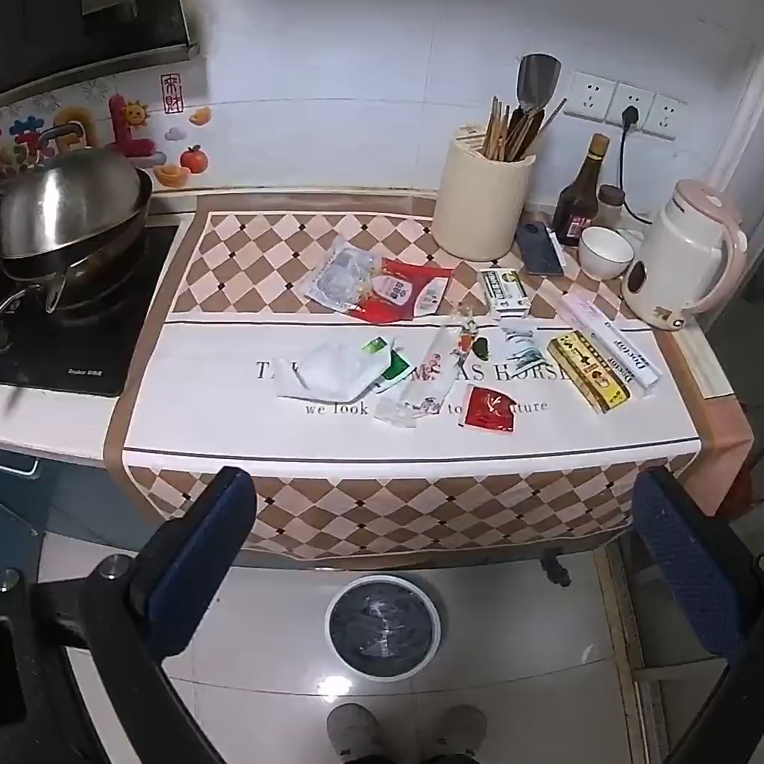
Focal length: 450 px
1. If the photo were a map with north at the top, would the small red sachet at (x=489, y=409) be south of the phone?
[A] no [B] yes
[B] yes
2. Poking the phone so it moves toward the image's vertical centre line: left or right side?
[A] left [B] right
[B] right
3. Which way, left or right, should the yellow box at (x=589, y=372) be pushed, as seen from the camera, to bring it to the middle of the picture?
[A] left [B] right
[A] left
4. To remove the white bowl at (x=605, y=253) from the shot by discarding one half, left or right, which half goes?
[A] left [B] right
[B] right
